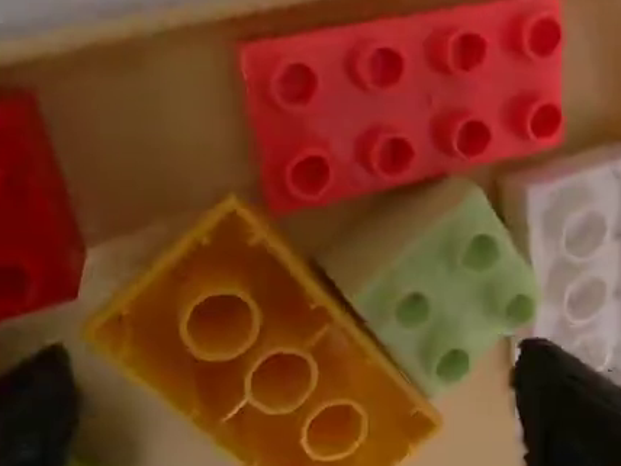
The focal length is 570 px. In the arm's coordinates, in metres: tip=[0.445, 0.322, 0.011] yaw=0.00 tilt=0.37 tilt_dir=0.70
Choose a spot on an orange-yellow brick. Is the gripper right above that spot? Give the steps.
Orange-yellow brick: pixel (267, 360)
Where the gripper would land: (291, 360)
Error right in the picture ≈ -0.003 m
Error up in the picture ≈ -0.002 m
Picture right, in the arm's axes = (cos(yaw), sin(yaw)) = (cos(0.00), sin(0.00)) = (1.000, 0.000)
Picture up, in the arm's axes = (-sin(yaw), cos(yaw)) = (0.000, 1.000)
Move = error right × picture right + error up × picture up = -0.003 × (1.000, 0.000) + (-0.002) × (0.000, 1.000) = (-0.003, -0.002) m
Target = tip + move = (0.445, 0.322) + (-0.003, -0.002) = (0.442, 0.320) m
Length of the move = √((-0.003)² + (-0.002)²) = 0.004 m
Lined up (within 0.02 m)? 0.004 < 0.02, so yes
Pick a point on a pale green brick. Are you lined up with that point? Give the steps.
Pale green brick: pixel (459, 286)
Where the gripper would land: (291, 360)
Error right in the picture ≈ 0.035 m
Error up in the picture ≈ 0.007 m
Picture right, in the arm's axes = (cos(yaw), sin(yaw)) = (cos(0.00), sin(0.00)) = (1.000, 0.000)
Picture up, in the arm's axes = (-sin(yaw), cos(yaw)) = (0.000, 1.000)
Move = error right × picture right + error up × picture up = 0.035 × (1.000, 0.000) + 0.007 × (0.000, 1.000) = (0.035, 0.007) m
Target = tip + move = (0.445, 0.322) + (0.035, 0.007) = (0.480, 0.329) m
Length of the move = √(0.035² + 0.007²) = 0.036 m
Lined up (within 0.02 m)? 0.036 ≥ 0.02, so no
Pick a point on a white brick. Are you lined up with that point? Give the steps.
White brick: pixel (584, 251)
Where the gripper would land: (291, 360)
Error right in the picture ≈ 0.070 m
Error up in the picture ≈ 0.008 m
Picture right, in the arm's axes = (cos(yaw), sin(yaw)) = (cos(0.00), sin(0.00)) = (1.000, 0.000)
Picture up, in the arm's axes = (-sin(yaw), cos(yaw)) = (0.000, 1.000)
Move = error right × picture right + error up × picture up = 0.070 × (1.000, 0.000) + 0.008 × (0.000, 1.000) = (0.070, 0.008) m
Target = tip + move = (0.445, 0.322) + (0.070, 0.008) = (0.515, 0.330) m
Length of the move = √(0.070² + 0.008²) = 0.070 m
Lined up (within 0.02 m)? 0.070 ≥ 0.02, so no
